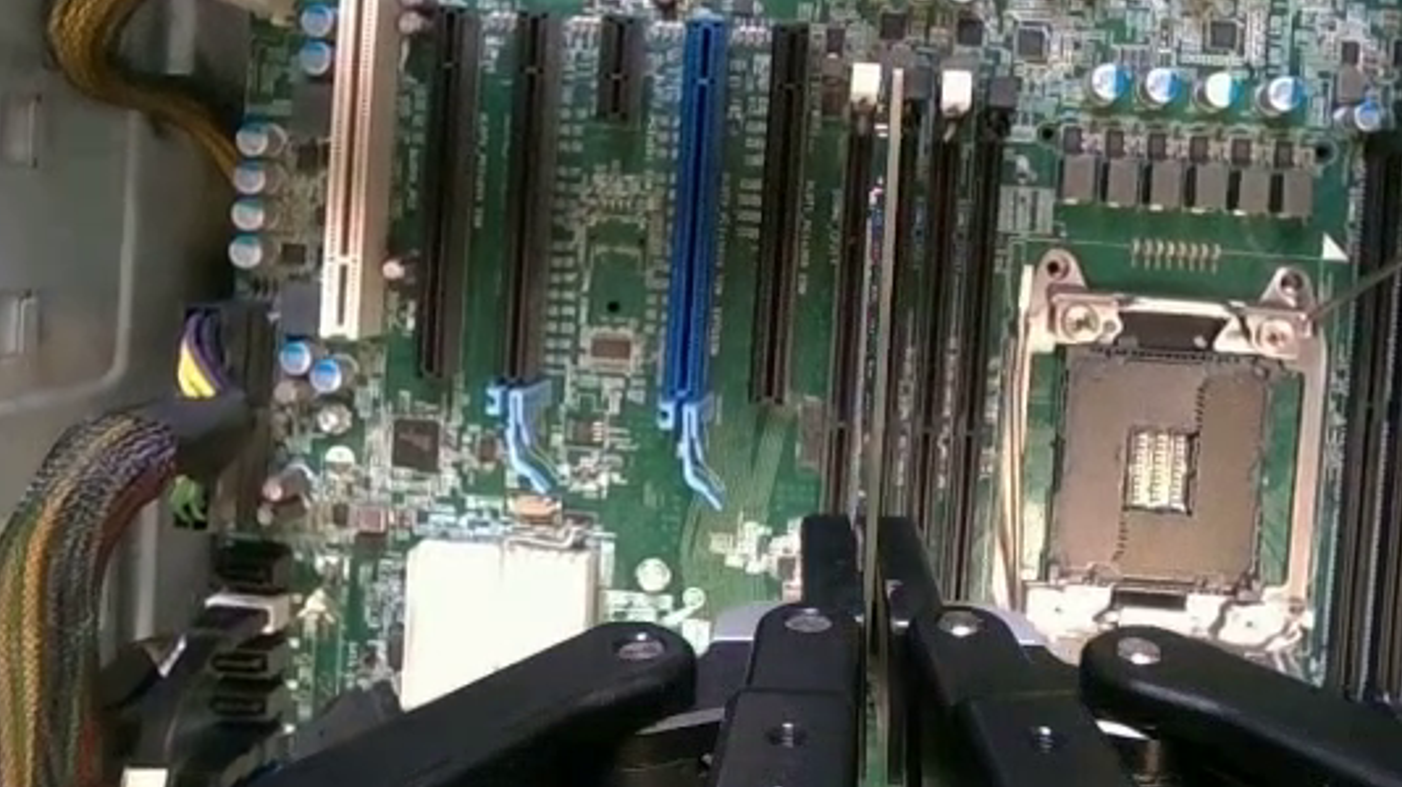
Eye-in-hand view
Input: How wide is the processor socket, for grasping purposes?
A: 20 cm
B: 5 cm
C: 10 cm
Output: B
